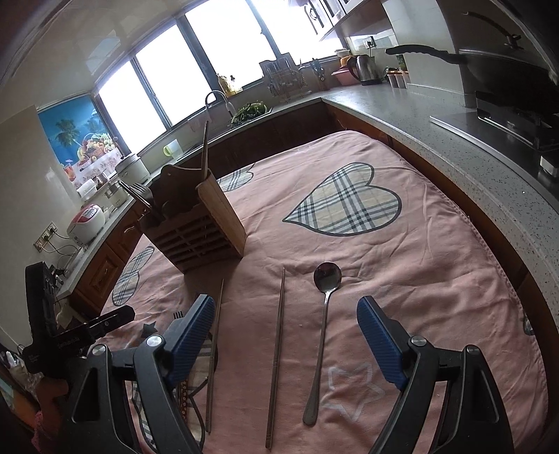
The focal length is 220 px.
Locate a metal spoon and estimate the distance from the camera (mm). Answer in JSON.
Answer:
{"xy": [323, 328], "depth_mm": 210}

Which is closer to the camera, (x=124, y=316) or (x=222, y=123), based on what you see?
(x=124, y=316)

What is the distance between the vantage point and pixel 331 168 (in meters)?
0.459

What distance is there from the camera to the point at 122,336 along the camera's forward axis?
12.53 inches

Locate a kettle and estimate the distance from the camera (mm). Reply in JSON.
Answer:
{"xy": [365, 70], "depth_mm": 1006}

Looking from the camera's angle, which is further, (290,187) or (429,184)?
(290,187)

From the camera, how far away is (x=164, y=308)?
1.097ft

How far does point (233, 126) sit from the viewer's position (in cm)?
145.6

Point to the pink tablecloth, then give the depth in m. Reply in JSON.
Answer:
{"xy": [401, 272], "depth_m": 0.211}

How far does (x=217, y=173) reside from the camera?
4.938ft

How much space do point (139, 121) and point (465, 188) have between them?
2785mm

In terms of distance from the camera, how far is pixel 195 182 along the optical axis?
328 millimetres

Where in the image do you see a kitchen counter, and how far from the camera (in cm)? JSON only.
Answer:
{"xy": [454, 140], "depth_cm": 26.8}

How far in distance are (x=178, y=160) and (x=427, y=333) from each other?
5.807ft

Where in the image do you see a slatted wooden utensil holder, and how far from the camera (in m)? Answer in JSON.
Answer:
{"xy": [199, 227], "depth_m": 0.316}

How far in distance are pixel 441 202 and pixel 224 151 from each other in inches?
56.22

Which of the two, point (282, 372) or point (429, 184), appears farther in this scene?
point (429, 184)

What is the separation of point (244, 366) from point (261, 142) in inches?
55.46

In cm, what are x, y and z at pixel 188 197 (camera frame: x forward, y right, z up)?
(33.8, -16.4, 7.2)

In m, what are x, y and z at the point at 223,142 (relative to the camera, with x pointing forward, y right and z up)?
(1.341, -0.423, 0.673)

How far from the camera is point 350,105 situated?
67.1 cm

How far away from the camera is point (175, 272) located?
405mm
